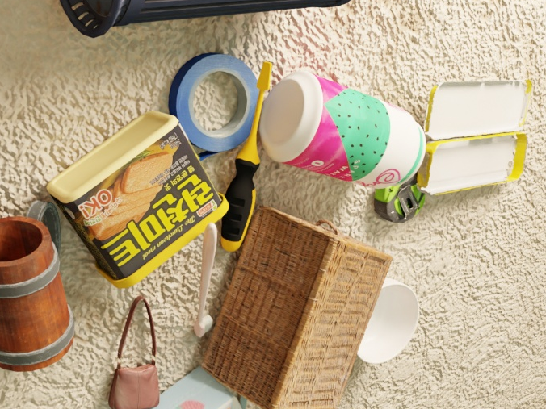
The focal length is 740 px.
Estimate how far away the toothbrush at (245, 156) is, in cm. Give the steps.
Edges: (263, 63), (231, 252)
Actual span across the line of sight ≈ 18.7 cm
Apparent span = √((263 − 231)² + (252 − 63)²) = 192 px
Distance = focal length × actual span ÷ apparent span = 740 × 18.7 ÷ 192 = 72.1 cm
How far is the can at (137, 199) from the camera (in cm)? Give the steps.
Edges: (81, 239), (197, 156)
Actual span across the line of sight ≈ 12.9 cm
Apparent span = √((197 − 81)² + (239 − 156)²) = 143 px
Distance = focal length × actual span ÷ apparent span = 740 × 12.9 ÷ 143 = 66.8 cm
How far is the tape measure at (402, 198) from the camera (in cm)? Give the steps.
Edges: (374, 211), (424, 193)
Actual span across the line of sight ≈ 6.1 cm
Apparent span = √((424 − 374)² + (211 − 193)²) = 53 px
Distance = focal length × actual span ÷ apparent span = 740 × 6.1 ÷ 53 = 85.2 cm
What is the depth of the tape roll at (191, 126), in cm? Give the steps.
Edges: (205, 53), (205, 158)
Actual span across the line of sight ≈ 10.0 cm
Apparent span = 158 − 53 = 105 px
Distance = focal length × actual span ÷ apparent span = 740 × 10.0 ÷ 105 = 70.5 cm
